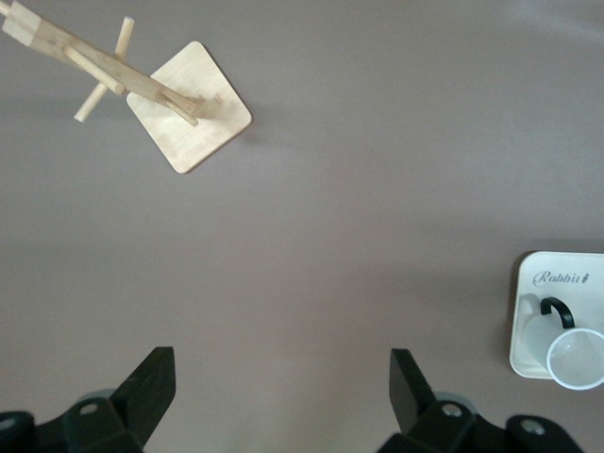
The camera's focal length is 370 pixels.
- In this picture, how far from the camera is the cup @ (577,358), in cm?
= 58.7
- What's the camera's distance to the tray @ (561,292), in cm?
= 60.8
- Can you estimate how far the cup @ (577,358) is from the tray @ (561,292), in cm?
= 10.6
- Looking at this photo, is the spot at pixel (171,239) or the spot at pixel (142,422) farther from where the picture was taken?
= spot at pixel (171,239)
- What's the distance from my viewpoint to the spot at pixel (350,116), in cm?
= 60.0
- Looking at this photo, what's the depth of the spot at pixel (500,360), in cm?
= 63.4
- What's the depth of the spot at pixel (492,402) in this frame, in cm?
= 64.5
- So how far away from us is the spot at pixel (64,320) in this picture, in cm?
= 68.9
